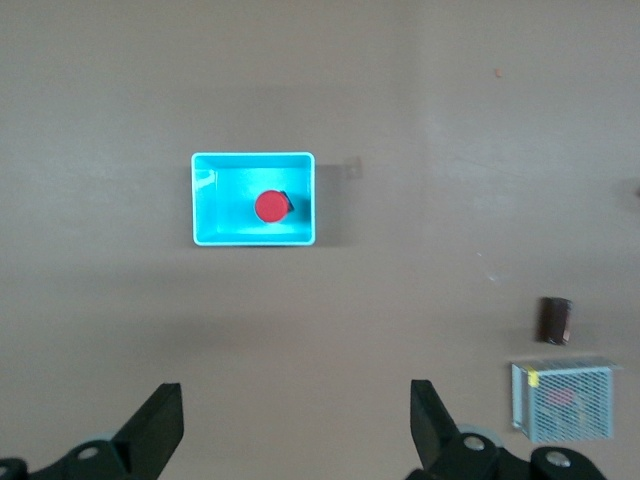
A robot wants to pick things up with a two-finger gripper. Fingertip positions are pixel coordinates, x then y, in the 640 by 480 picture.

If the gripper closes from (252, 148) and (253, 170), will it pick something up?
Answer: Yes

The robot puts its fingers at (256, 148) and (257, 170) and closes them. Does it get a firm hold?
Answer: Yes

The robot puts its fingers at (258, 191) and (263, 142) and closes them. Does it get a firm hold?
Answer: No

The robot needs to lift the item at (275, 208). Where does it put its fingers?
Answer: [[270, 231], [278, 182]]

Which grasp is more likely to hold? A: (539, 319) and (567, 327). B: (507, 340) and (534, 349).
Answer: A

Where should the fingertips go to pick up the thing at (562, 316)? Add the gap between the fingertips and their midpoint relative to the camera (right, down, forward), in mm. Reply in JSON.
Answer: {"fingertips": [[530, 327], [575, 326]], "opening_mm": 64, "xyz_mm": [321, 115, 537]}

